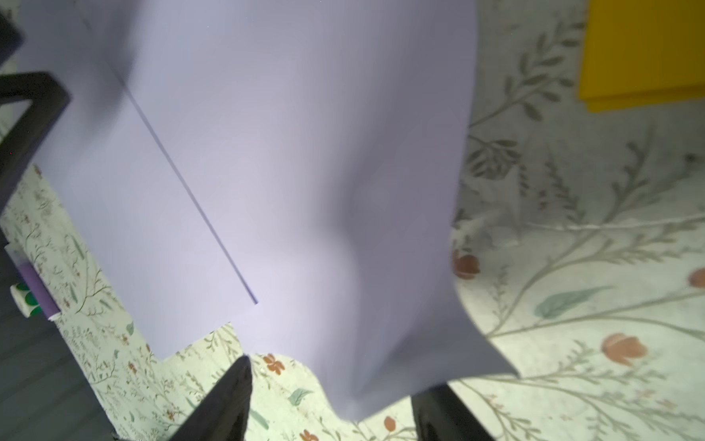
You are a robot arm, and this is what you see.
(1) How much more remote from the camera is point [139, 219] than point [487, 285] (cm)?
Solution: 9.9 centimetres
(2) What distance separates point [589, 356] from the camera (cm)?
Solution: 10.9 centimetres
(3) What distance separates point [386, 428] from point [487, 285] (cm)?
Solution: 11.1 centimetres
